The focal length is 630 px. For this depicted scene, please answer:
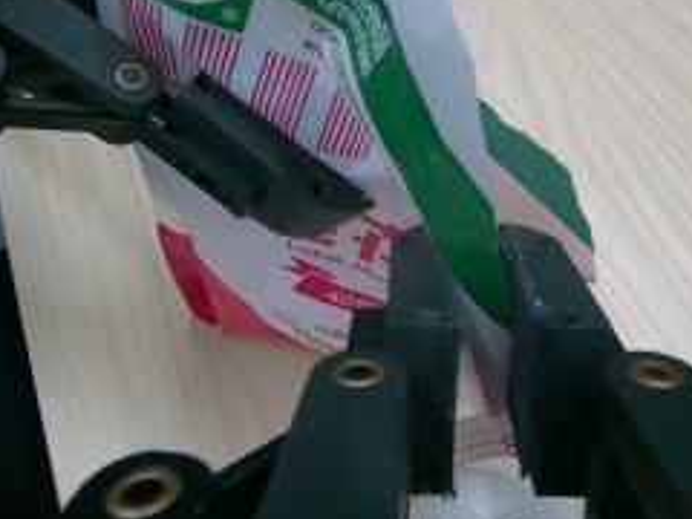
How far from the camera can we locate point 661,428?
0.190ft

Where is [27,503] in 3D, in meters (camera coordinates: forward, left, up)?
(0.304, 0.142, -0.110)

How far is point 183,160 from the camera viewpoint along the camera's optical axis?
4.67 inches

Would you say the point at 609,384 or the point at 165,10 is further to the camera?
the point at 165,10

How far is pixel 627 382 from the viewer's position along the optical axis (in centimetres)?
6.6

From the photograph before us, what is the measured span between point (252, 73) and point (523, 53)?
24.0cm

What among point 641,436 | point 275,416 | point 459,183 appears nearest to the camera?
point 641,436

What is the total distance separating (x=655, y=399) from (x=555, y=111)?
0.258 m

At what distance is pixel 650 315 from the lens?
0.807ft

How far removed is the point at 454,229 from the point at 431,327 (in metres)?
0.017

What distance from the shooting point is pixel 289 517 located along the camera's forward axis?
5.1 cm

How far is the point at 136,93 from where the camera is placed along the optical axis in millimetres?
105

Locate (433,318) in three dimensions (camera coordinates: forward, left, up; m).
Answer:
(0.078, -0.011, -0.007)

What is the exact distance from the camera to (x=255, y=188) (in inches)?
4.68

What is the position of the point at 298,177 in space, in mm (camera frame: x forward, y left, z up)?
(117, 8, 15)

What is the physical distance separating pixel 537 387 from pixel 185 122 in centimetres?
7.6

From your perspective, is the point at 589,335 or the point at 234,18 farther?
the point at 234,18

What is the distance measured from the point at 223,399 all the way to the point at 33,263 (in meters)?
0.102

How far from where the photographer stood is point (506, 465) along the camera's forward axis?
0.221 m

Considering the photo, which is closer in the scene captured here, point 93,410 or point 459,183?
point 459,183

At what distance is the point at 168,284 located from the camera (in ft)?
0.871

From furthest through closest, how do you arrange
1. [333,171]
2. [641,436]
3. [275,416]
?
1. [275,416]
2. [333,171]
3. [641,436]

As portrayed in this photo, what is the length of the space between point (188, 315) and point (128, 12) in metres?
0.161
